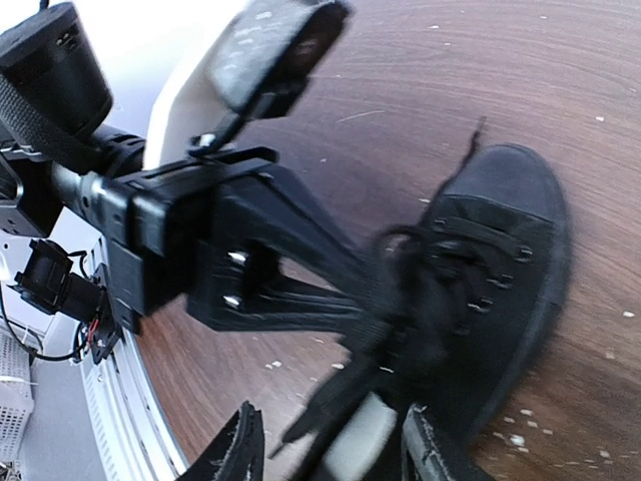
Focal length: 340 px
Q1. Figure out the distance from the fingertips to the black shoe @ (466, 296).
A: 432 mm
B: 197 mm
C: 90 mm
A1. C

